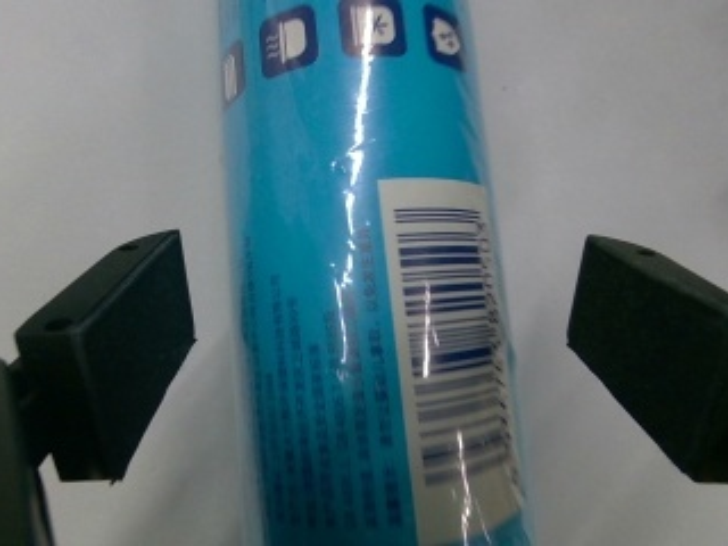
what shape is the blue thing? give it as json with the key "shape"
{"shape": "cylinder"}
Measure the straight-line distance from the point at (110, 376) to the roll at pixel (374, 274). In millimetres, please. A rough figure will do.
43 mm
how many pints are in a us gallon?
8 pints
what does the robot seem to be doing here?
the gripper looks lined up to grab the item between its open jaws.
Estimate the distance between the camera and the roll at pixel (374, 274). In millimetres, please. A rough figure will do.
82 mm
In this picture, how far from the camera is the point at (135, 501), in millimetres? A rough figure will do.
129 mm
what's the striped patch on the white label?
a barcode
